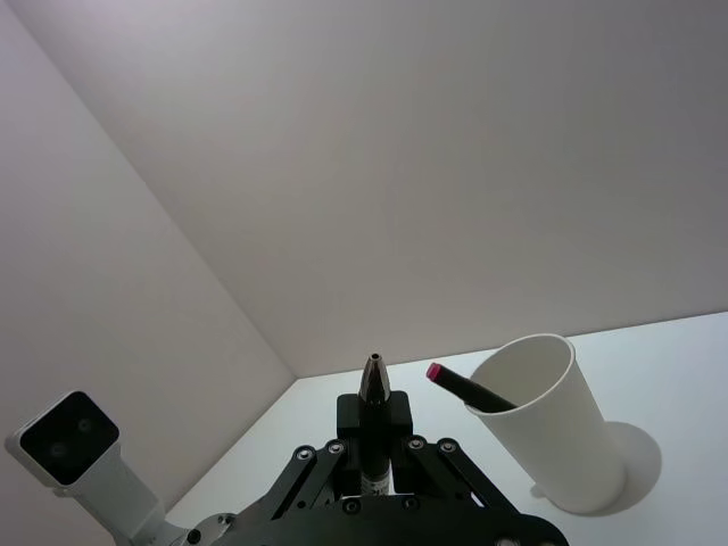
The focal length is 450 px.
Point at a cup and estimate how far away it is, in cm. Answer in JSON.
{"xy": [557, 437], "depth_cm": 30.2}
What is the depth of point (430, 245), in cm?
57.9
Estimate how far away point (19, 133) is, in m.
0.71
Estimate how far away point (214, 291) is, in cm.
87.3
